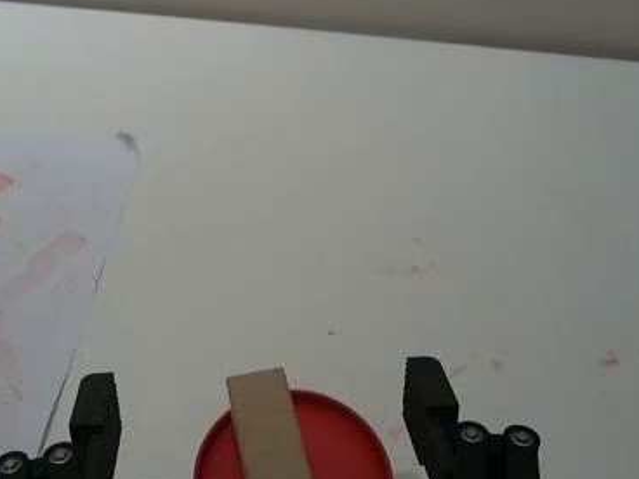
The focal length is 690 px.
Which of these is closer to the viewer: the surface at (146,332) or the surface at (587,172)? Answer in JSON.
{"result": "surface at (146,332)"}

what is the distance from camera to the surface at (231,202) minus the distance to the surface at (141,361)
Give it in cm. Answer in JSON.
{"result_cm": 6.3}

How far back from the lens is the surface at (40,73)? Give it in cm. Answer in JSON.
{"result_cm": 37.8}

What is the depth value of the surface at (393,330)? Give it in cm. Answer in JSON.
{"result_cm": 28.3}

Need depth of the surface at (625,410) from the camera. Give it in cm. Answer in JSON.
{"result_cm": 26.7}

